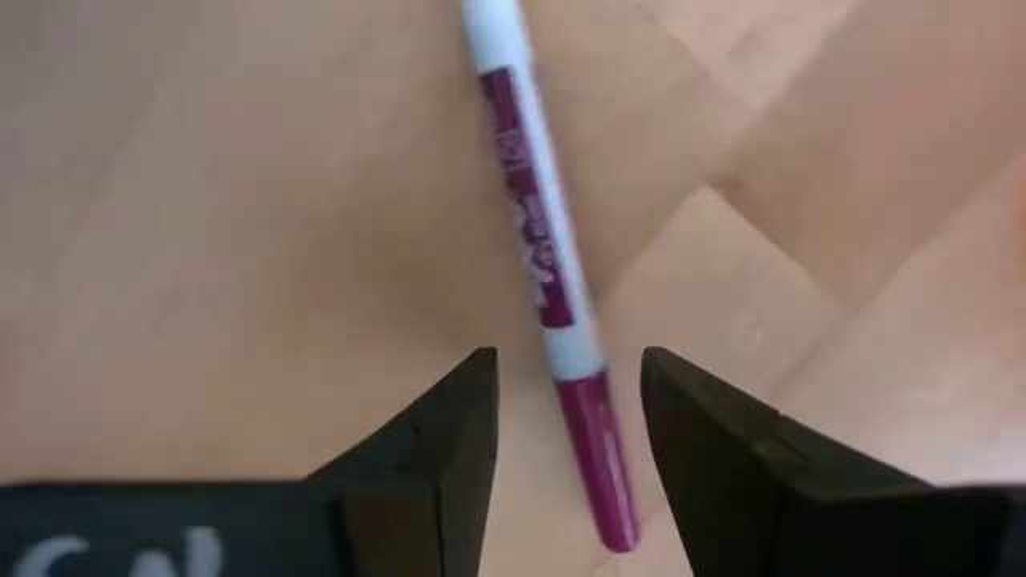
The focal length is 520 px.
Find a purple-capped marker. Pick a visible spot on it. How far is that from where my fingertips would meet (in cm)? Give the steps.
Where the fingertips would meet: pixel (566, 376), depth ≈ 10.9 cm
Purple-capped marker: pixel (537, 289), depth ≈ 10.8 cm
Forward = object depth - fingertip depth = 10.8 - 10.9 = -0.1 cm
Right of the fingertips ≈ -0.6 cm
Down from the fingertips ≈ -1.8 cm
Distance = √(forward² + right² + down²) = √((-0.1)² + (-0.6)² + (-1.8)²) = 1.9 cm
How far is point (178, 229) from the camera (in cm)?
10.6
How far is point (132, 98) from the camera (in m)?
0.099
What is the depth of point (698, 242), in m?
0.114
